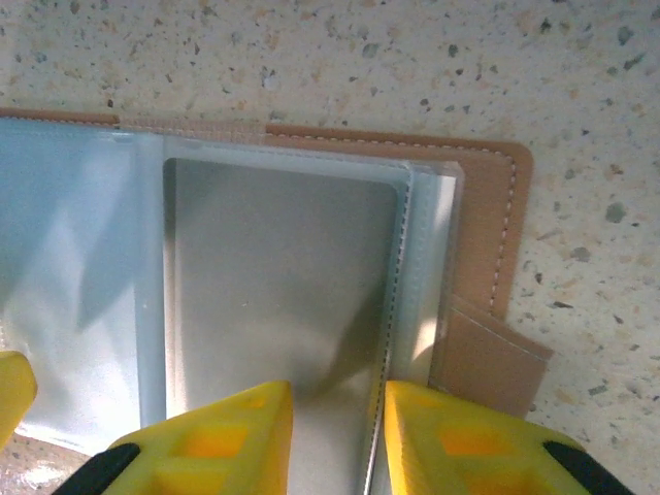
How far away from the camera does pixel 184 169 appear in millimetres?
96

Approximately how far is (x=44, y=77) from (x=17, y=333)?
0.08 m

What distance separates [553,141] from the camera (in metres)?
0.08

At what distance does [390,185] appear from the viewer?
0.09m

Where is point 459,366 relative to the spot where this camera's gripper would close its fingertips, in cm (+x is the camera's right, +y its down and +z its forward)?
(2.8, -0.8, 0.0)

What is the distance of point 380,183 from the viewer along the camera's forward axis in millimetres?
88

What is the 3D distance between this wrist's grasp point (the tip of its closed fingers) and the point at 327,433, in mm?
12

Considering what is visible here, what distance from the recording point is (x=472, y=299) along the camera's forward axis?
0.298 ft

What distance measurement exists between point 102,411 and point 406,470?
0.307ft

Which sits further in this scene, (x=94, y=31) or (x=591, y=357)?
(x=94, y=31)

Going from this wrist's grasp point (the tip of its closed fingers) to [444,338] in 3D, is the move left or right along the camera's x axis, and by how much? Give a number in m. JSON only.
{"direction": "right", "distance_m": 0.025}

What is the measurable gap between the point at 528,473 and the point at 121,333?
0.10m

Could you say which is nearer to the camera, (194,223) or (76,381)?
(194,223)

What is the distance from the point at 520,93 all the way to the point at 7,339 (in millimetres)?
156

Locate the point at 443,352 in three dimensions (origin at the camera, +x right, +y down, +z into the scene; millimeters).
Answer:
(26, 23, 93)

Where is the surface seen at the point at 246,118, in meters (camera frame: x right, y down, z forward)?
(-0.021, -0.033, 0.100)

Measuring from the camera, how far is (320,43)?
0.09m

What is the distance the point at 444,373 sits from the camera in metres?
0.09

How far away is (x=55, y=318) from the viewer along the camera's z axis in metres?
0.12

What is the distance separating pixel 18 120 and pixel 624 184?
156 mm

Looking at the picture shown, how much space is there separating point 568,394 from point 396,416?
0.139 feet

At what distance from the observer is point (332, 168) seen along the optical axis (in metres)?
0.09

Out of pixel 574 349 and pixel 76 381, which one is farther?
pixel 76 381

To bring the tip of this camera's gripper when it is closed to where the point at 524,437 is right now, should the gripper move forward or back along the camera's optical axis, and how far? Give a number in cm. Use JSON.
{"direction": "back", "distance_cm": 2.9}

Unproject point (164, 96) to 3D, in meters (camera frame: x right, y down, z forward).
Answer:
(-0.044, -0.041, 0.106)
